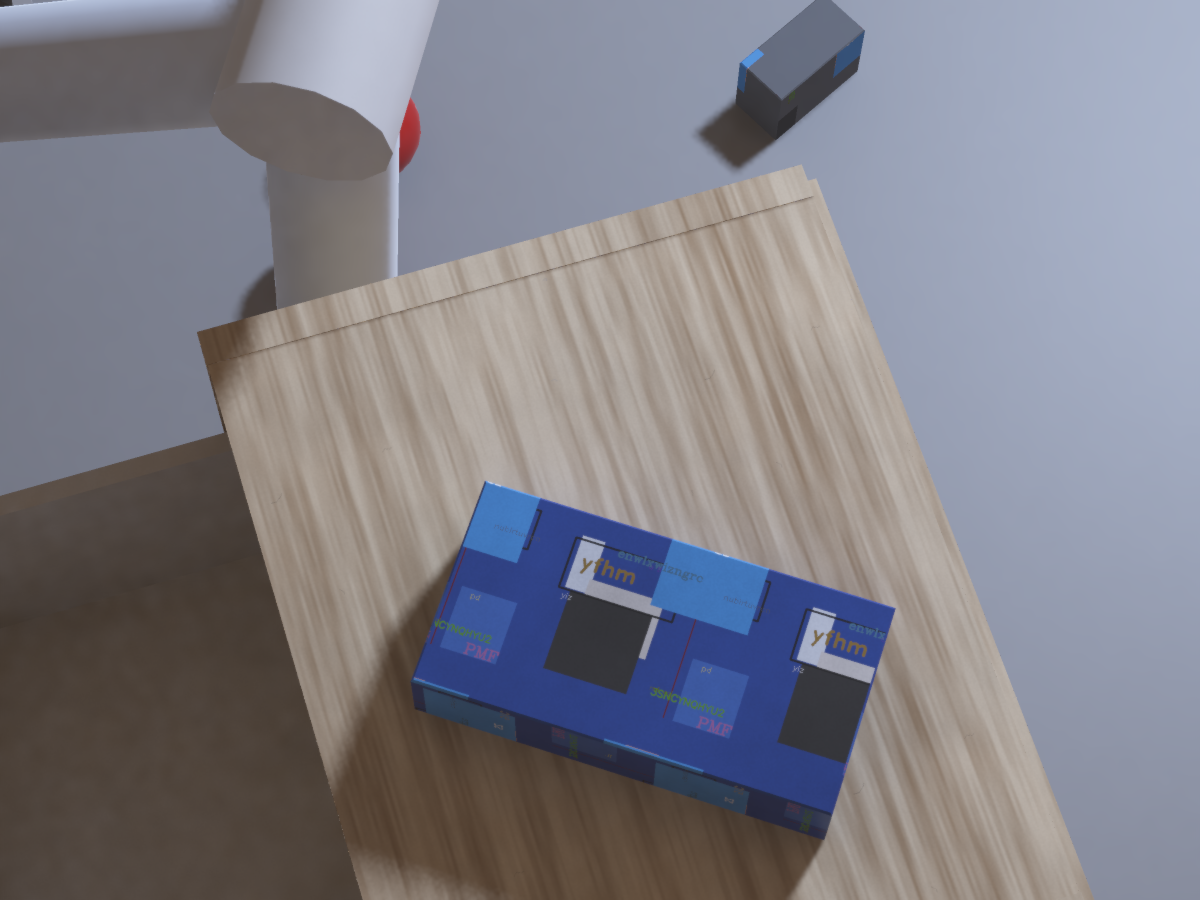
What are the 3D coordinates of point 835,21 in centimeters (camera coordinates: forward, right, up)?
(186.5, 14.9, 27.1)

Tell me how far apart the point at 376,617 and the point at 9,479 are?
78.2 cm

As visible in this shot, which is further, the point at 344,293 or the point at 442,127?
the point at 442,127

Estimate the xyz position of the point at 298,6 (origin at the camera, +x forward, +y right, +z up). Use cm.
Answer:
(105.2, -10.8, 15.8)

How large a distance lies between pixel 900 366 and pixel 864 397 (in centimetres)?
73.5

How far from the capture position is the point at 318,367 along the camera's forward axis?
1.105m

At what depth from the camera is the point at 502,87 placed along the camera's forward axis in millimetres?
1904

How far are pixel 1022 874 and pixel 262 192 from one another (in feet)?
3.170

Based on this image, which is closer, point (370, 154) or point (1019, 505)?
point (370, 154)

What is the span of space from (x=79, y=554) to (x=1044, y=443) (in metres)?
0.794

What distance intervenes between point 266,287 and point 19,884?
715 mm

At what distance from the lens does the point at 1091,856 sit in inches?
67.51

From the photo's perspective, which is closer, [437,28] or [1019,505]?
[1019,505]

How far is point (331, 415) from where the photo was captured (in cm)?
109.8

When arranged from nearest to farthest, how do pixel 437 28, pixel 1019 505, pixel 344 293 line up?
pixel 344 293, pixel 1019 505, pixel 437 28

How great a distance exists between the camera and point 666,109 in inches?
74.79

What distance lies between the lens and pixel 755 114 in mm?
1888

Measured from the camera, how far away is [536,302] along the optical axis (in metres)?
1.116

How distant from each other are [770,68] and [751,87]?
0.066ft

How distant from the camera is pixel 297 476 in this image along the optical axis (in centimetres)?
108.8

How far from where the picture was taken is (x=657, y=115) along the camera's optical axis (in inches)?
74.72

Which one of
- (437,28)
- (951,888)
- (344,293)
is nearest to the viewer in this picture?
(951,888)

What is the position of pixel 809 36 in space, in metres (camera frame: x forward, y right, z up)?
(1.861, 0.132, 0.261)
